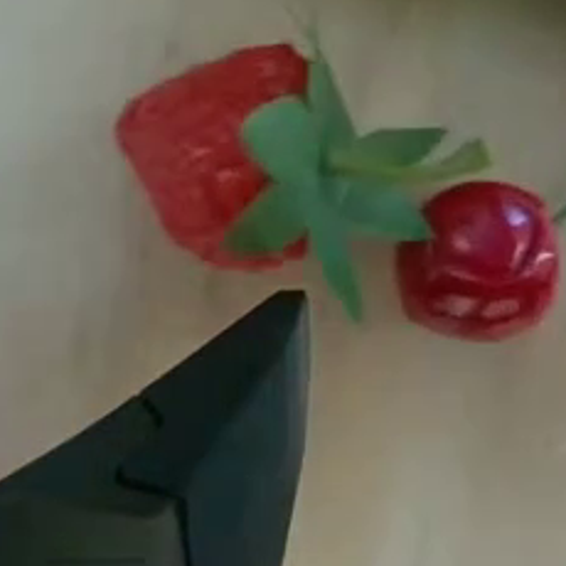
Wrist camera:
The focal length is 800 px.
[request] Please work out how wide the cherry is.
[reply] ~0.024 m
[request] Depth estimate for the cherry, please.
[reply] ~0.113 m
